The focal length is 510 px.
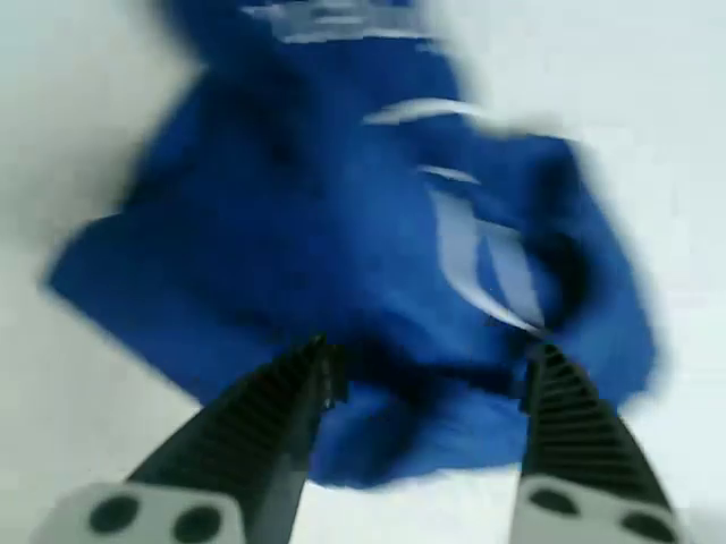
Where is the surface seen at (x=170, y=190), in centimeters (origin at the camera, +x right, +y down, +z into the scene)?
(-7.4, -3.0, 18.6)

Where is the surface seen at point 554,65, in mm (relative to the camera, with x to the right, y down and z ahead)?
(73, -84, 208)

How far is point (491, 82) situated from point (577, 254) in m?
0.08

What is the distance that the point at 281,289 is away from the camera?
0.564 feet

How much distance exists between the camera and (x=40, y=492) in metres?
0.22

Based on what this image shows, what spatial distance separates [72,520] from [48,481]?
190 mm

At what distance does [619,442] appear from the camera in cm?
9.2

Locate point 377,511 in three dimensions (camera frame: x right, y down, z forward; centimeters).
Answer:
(0.1, 11.2, 24.1)

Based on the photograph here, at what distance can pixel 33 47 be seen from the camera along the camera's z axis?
0.18m

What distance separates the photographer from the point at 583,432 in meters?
0.09

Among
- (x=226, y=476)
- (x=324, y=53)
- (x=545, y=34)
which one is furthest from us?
(x=545, y=34)

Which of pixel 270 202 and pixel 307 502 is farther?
pixel 307 502

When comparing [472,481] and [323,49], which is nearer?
[323,49]

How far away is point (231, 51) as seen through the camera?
17.8 cm

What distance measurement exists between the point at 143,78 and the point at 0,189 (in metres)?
0.07

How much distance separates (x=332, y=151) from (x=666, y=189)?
0.15m

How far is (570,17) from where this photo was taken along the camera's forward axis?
20.5cm

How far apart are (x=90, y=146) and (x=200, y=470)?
0.514ft

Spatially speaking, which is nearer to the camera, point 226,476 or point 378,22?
point 226,476

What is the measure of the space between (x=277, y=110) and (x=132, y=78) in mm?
62

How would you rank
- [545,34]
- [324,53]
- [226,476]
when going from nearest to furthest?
1. [226,476]
2. [324,53]
3. [545,34]

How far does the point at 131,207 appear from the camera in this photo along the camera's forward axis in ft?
0.64

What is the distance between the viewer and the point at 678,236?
0.749ft
